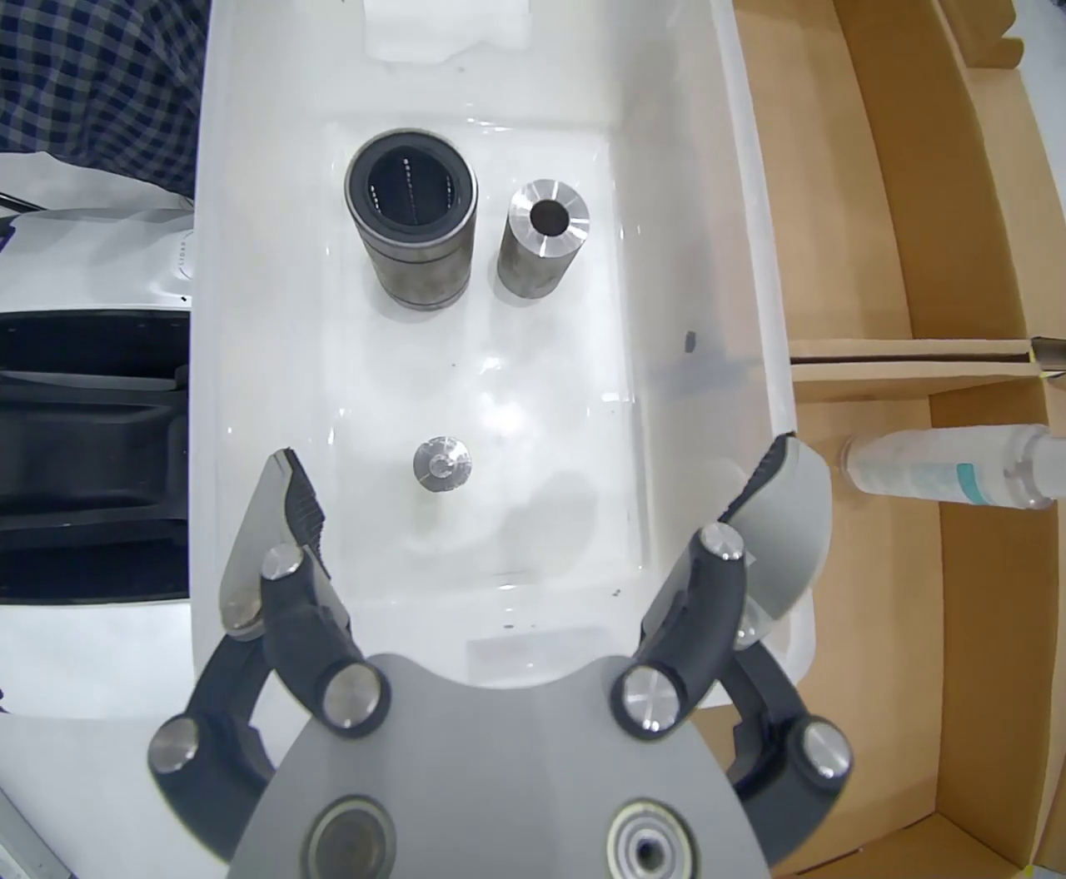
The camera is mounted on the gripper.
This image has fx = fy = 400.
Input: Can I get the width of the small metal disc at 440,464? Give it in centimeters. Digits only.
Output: 2.5
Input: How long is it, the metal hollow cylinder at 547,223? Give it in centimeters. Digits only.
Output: 6.0
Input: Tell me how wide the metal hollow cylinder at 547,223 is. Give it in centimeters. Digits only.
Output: 3.5
